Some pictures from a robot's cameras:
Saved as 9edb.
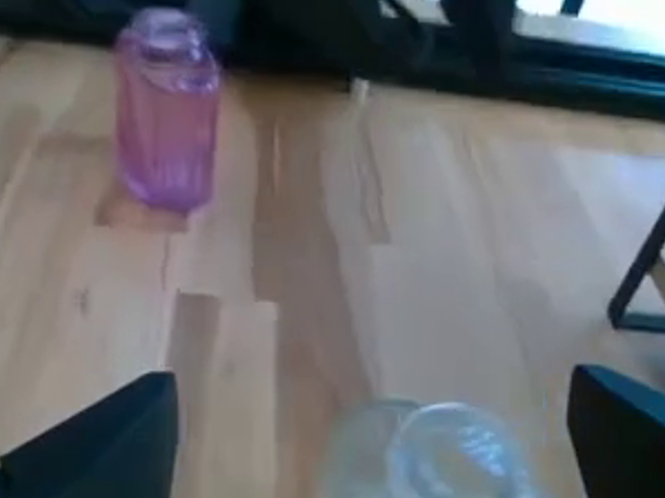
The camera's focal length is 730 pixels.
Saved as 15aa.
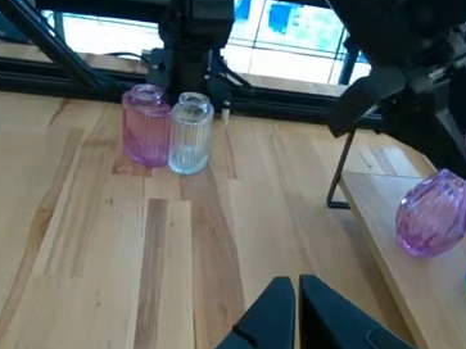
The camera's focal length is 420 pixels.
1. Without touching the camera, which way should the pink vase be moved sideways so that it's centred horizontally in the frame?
right
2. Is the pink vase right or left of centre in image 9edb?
left
